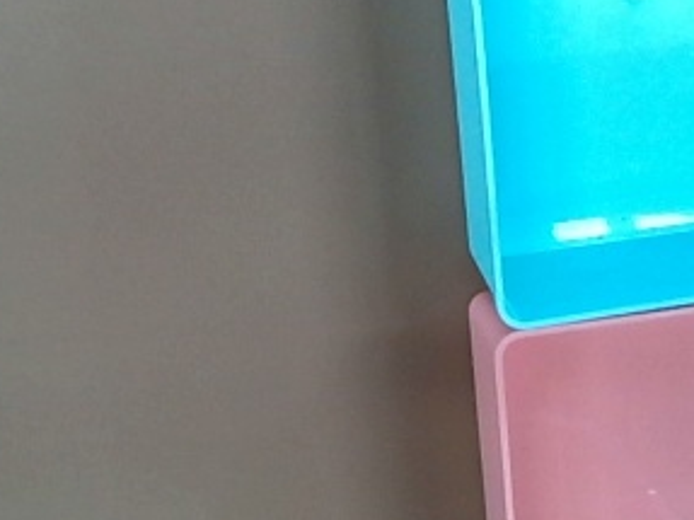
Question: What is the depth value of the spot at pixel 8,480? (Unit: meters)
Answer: Around 0.588 m.

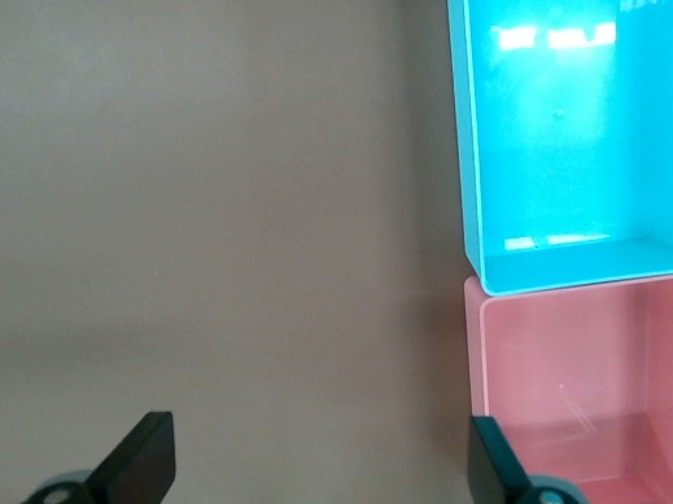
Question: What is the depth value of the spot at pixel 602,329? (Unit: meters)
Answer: Around 0.578 m.

